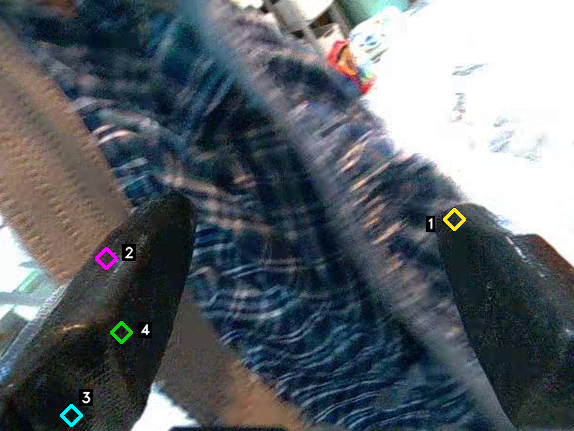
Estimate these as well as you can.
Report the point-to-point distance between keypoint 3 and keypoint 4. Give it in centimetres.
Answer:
1.4cm
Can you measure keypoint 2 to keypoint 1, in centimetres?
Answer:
7.7cm
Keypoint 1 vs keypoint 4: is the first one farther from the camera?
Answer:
Yes
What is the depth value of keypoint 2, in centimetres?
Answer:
7.0cm
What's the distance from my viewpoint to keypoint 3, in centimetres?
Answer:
6.1cm
